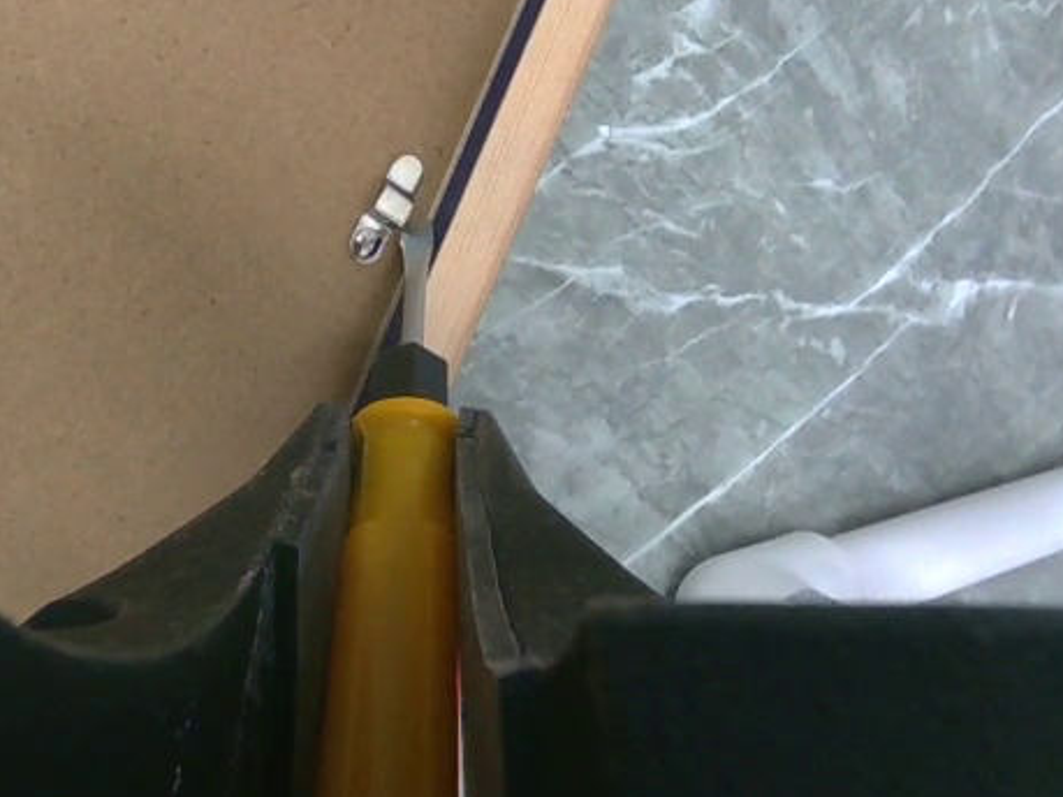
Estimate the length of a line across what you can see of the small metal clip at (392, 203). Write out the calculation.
Actual size: about 2.3 cm
Endpoints: (359, 260), (418, 160)
Apparent size = sqrt((418 - 359)^2 + (260 - 160)^2) = 116 px
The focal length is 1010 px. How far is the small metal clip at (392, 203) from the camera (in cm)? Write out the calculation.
Depth = focal length * actual size / apparent size = 1010 * 2.3 / 116 = 20.0 cm
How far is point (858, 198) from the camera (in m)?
0.280
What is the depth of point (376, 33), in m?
0.189
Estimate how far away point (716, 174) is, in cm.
25.2
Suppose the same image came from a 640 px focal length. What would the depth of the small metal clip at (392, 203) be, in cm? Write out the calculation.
Depth = focal length * actual size / apparent size = 640 * 2.3 / 116 = 12.7 cm
